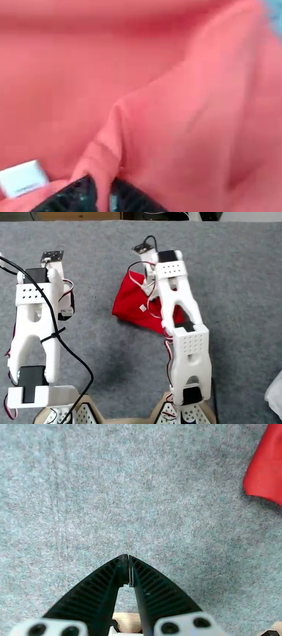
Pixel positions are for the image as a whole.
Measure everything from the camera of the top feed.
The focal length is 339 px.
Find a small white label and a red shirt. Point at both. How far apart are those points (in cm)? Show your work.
Small white label: pixel (21, 179), depth ≈ 15.7 cm
Red shirt: pixel (169, 109), depth ≈ 14.8 cm
Difference across the image ≈ 7.4 cm
Depth difference = 15.7 - 14.8 = 0.9 cm
Total distance = √(difference across the image² + depth difference²) = √(7.4² + 0.9²) = 7.5 cm
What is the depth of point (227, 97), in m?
0.14
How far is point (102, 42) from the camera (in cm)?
14.4
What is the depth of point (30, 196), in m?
0.16
